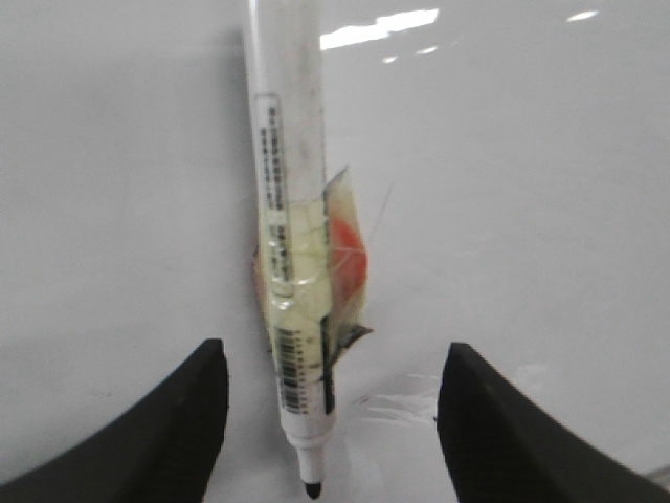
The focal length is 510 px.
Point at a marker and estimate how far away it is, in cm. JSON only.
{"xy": [283, 49], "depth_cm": 10.4}
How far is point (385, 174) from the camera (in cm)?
13.6
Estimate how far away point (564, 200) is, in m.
0.149
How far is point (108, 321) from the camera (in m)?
0.134
